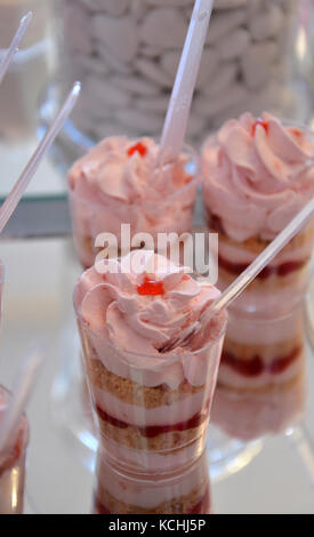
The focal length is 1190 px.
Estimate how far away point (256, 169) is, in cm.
48.4
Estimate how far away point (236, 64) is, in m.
0.547
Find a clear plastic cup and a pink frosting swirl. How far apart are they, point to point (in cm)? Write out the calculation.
Clear plastic cup: at (150, 399), depth ≈ 40.8 cm
Pink frosting swirl: at (146, 315), depth ≈ 41.0 cm
Difference in the image plane ≈ 2.9 cm
Depth difference = 41.0 − 40.8 = 0.2 cm
Total distance = √(difference in the image plane² + depth difference²) = √(2.9² + 0.2²) = 2.9 cm
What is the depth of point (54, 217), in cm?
57.9
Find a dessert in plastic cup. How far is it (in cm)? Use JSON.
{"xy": [136, 367], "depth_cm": 40.0}
